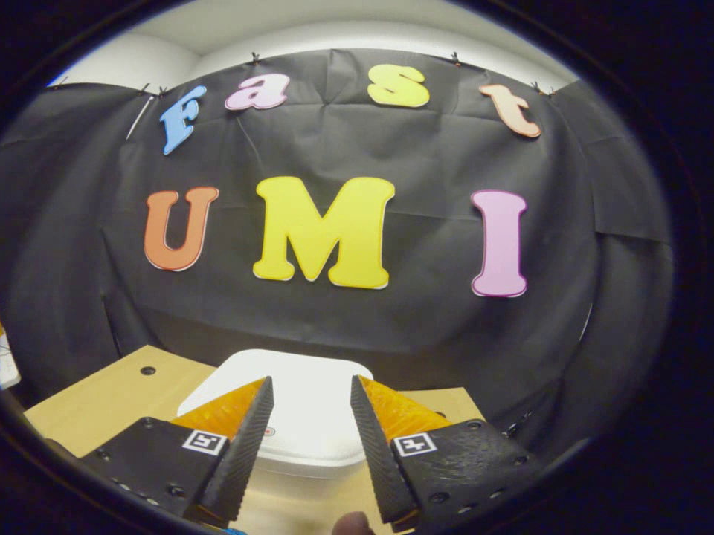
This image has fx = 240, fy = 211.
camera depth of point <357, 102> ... 530 mm.
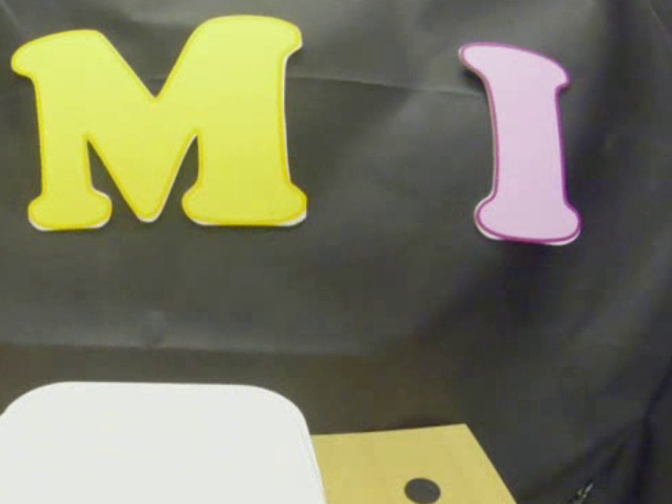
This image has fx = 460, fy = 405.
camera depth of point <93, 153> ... 442 mm.
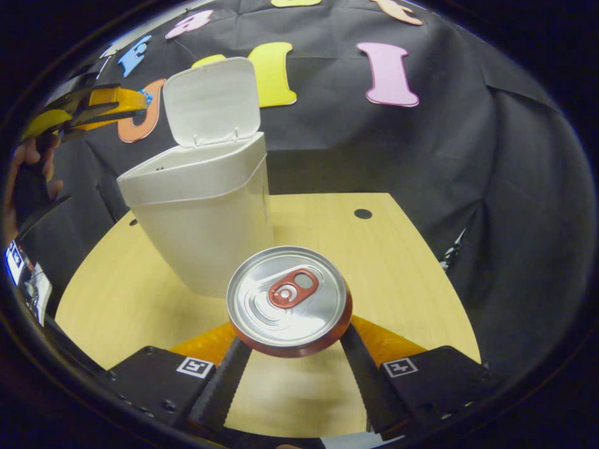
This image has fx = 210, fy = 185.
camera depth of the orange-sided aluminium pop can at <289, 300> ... 88 mm.
